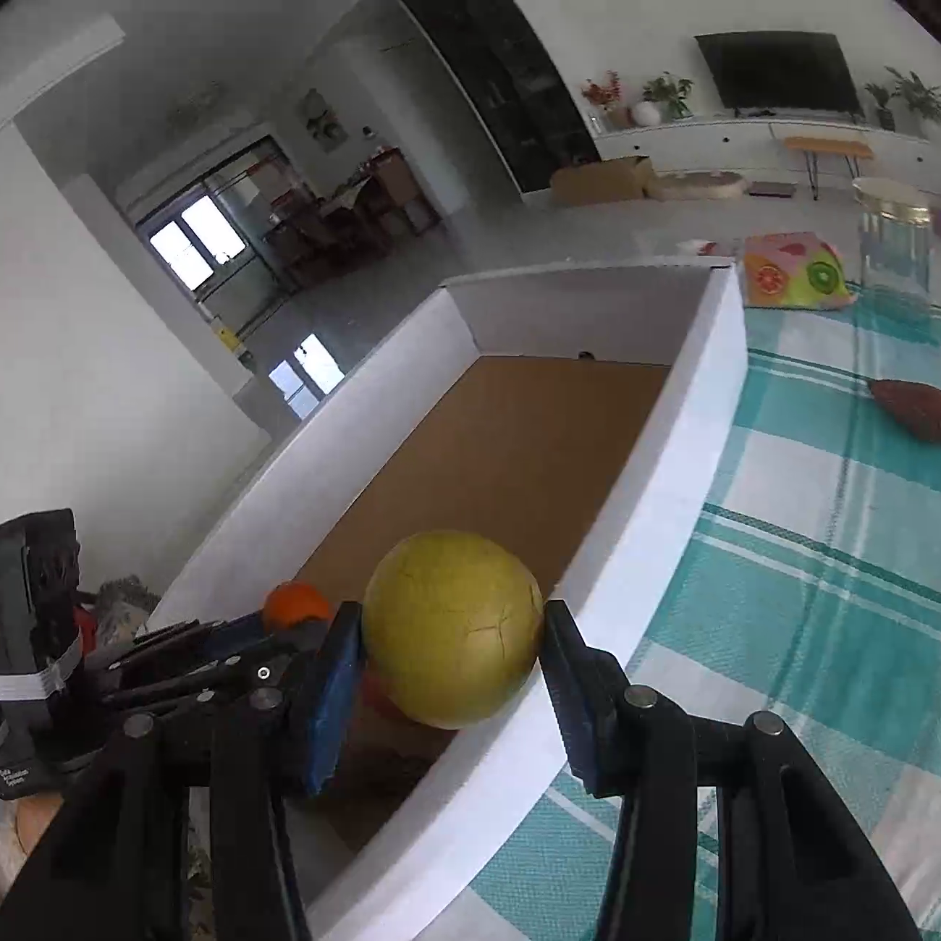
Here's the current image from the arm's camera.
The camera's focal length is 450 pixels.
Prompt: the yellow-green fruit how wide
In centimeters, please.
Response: 4.4 cm

